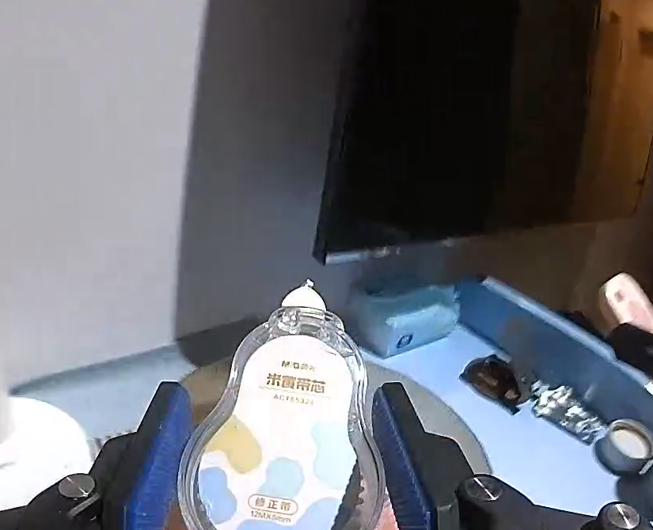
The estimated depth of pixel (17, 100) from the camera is 30.3 centimeters.
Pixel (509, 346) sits 65.1 centimeters from the camera.
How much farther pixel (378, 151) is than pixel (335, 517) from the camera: 31.1 centimeters.
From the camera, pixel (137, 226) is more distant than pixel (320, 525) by 31.3 centimeters.
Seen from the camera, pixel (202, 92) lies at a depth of 40.3 centimeters.
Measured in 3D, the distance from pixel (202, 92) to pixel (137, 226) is 13.6 centimeters.
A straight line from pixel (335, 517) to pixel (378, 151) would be 35.3 centimeters long.
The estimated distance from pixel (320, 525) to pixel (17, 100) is 36.2 centimeters.
